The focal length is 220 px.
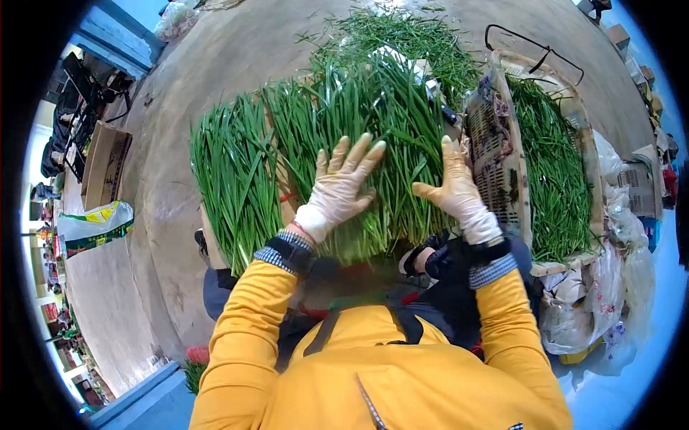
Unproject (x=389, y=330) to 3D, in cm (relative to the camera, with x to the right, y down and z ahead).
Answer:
(5.0, 18.4, 31.6)

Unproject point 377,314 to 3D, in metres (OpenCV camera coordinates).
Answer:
(0.033, 0.174, 0.361)

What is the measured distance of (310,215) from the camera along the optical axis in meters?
0.33

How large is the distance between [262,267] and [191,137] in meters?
0.45

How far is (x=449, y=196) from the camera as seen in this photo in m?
0.33

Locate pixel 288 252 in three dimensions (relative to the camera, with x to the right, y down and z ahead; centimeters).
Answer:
(-10.1, 5.4, 30.3)

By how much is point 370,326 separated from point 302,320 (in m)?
0.23

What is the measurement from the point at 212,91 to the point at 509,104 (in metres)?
1.35

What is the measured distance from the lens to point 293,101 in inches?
16.36

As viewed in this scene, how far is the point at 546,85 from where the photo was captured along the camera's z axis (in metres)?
0.50

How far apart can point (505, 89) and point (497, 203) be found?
1.113ft

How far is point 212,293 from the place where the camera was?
458mm

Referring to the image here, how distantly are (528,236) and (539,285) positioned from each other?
661mm

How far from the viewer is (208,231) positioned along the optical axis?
447 mm

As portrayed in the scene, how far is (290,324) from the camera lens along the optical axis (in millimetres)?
470

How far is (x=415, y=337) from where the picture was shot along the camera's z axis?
0.29 m

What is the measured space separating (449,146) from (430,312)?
31.1 centimetres

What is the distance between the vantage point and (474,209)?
12.20 inches
